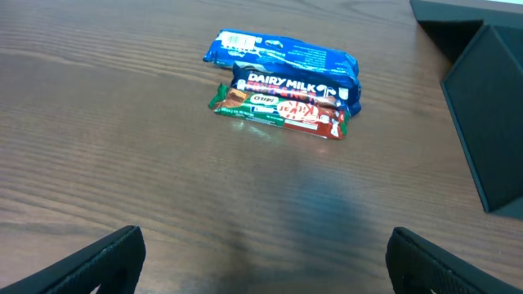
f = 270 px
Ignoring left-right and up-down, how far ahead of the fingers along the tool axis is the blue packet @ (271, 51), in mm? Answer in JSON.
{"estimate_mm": 236}

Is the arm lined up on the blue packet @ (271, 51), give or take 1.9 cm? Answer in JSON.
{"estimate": false}

